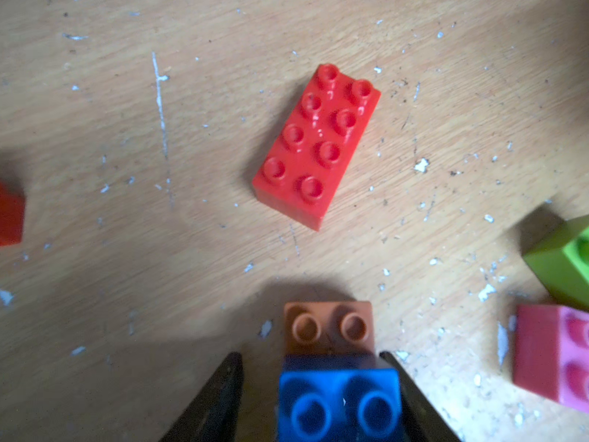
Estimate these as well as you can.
lateral offset of the blue brick at column 339, row 393 from the gripper fingers (inches)? Reply in plain English. Answer: That's 0.4 inches to the right.
what's the in-plane offset to the orange brick at column 324, row 327 from the tool tip's line
Use inches. Reply in plain English. Answer: Adjust 0.3 inches to the right and 0.8 inches up.
